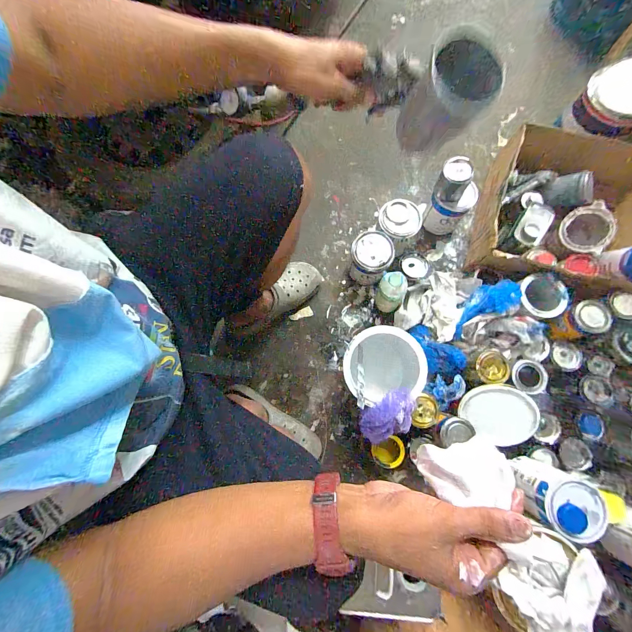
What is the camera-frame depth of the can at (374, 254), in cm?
78.2
